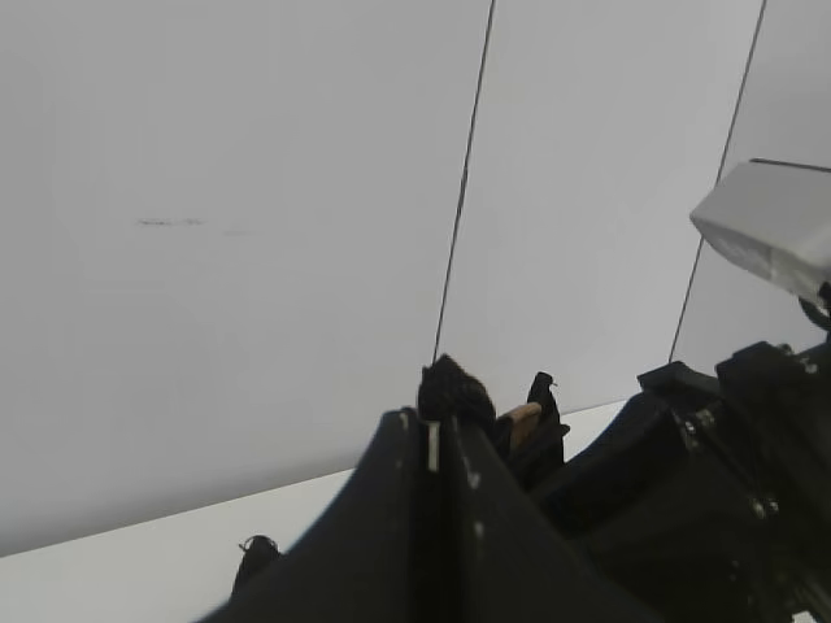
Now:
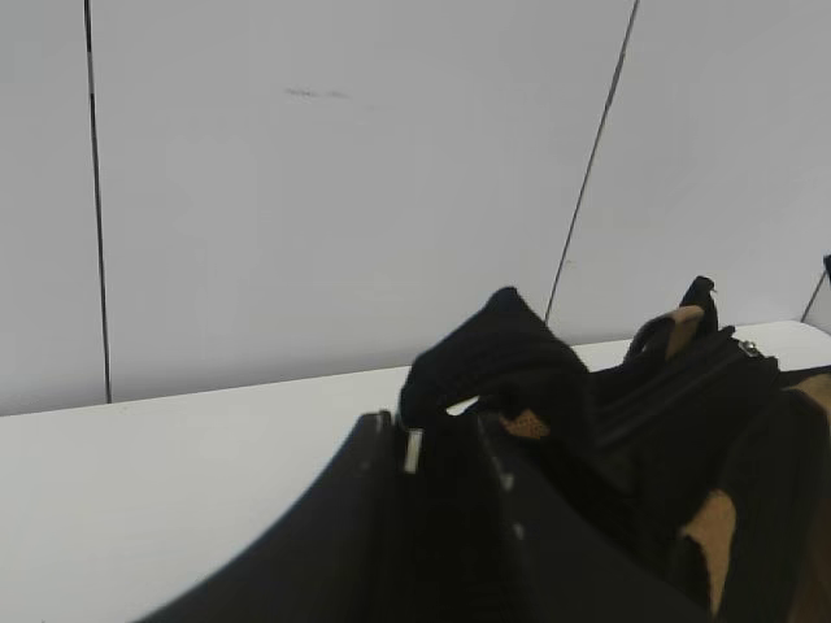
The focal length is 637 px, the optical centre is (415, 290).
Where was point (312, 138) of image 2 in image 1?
[170, 264]
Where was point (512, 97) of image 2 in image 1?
[369, 213]
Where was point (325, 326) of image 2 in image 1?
[197, 452]
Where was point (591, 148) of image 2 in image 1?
[448, 253]
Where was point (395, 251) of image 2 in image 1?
[267, 366]
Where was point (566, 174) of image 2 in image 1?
[429, 278]
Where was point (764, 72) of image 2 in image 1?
[590, 176]
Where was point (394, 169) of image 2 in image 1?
[259, 287]
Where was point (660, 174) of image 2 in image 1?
[514, 271]
